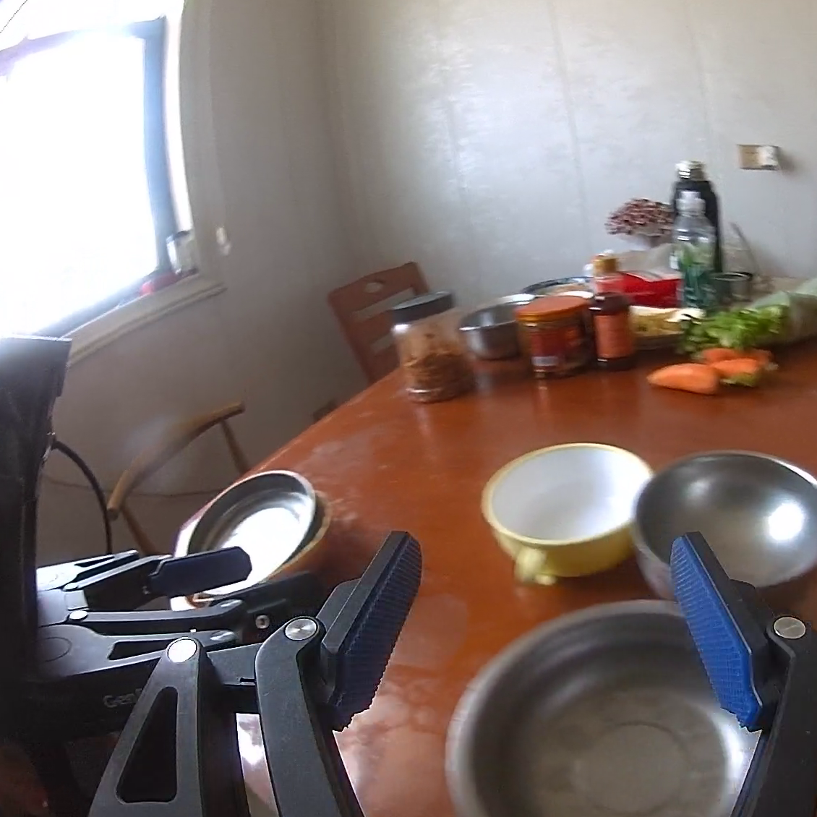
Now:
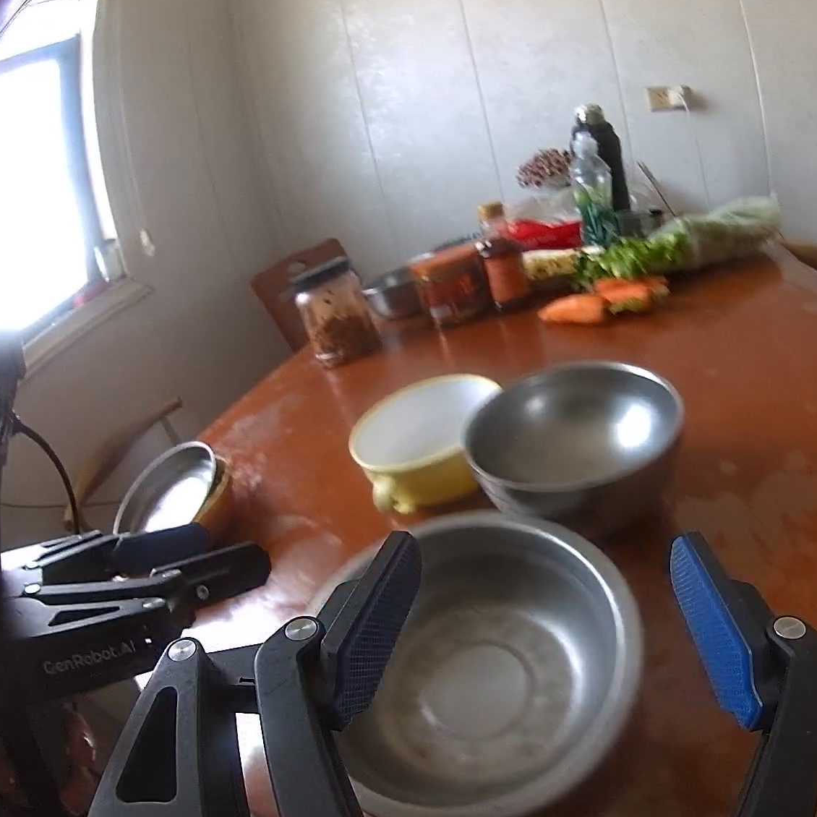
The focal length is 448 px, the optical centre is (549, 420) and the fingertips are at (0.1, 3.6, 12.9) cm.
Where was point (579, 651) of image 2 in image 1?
[731, 731]
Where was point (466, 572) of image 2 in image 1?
[626, 656]
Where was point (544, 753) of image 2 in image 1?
out of view
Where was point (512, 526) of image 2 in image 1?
[670, 613]
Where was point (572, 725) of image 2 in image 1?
[726, 798]
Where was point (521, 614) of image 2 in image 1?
[675, 697]
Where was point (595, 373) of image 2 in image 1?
[747, 463]
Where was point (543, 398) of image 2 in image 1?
[698, 486]
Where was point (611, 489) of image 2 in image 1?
[774, 589]
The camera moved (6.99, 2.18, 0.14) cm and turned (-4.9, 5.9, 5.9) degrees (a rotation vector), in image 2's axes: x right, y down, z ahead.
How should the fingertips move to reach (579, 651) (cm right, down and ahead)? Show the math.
Same point in image 1: (731, 731)
Lens distortion: too large to triangulate
Depth by eye ≈ 17.6 cm
Right of the camera ≈ 1.3 cm
Down from the camera ≈ 10.1 cm
From the fingertips = (right, down, depth) - fingertips = (1.3, 10.1, 17.6) - (0.1, 3.6, 12.9) = (1.2, 6.5, 4.7) cm
Between the fingers? no
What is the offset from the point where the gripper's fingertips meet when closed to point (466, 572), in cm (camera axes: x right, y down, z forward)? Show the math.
Same point in image 1: (626, 656)
Lens distortion: too large to triangulate
Depth by eye ≈ 21.0 cm
Right of the camera ≈ -4.1 cm
Down from the camera ≈ 7.5 cm
From the fingertips = (right, down, depth) - fingertips = (-4.1, 7.5, 21.0) - (0.1, 3.6, 12.9) = (-4.2, 3.9, 8.1) cm
Between the fingers? no
